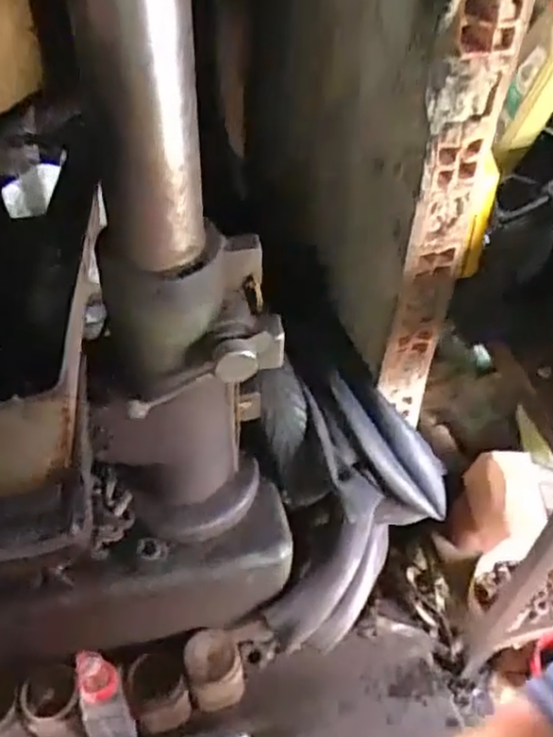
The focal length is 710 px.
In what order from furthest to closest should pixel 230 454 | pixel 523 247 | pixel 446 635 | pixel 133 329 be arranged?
pixel 446 635
pixel 230 454
pixel 523 247
pixel 133 329

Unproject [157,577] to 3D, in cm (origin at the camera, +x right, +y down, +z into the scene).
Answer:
(-18.4, 32.0, 107.7)

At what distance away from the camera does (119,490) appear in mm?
1066

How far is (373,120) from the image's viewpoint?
42.98 inches

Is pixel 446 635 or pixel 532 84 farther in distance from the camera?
pixel 446 635

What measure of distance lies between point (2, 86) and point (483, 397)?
1123 mm

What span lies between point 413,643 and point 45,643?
678 mm

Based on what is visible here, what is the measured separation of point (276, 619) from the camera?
3.887 feet

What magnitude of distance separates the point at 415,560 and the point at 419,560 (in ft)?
0.038

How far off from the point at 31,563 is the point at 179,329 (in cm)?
31.5

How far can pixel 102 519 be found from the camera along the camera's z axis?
107.6 centimetres

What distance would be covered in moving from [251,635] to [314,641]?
12.1cm

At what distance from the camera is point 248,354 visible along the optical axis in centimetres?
84.3

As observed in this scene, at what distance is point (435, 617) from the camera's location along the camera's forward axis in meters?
1.446

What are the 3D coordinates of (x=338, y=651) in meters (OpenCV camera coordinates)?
(0.114, 0.527, 1.317)

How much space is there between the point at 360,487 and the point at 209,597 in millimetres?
310

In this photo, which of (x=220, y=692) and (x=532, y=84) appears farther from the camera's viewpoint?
(x=220, y=692)

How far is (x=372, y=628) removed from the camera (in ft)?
4.416

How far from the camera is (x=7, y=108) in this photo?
4.197ft

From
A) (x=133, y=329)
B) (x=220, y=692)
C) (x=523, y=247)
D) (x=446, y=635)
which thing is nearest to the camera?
(x=133, y=329)

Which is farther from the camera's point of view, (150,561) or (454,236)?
(150,561)

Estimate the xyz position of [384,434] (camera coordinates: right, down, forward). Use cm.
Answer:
(18.2, 11.2, 119.9)

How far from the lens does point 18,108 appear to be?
3.994 feet
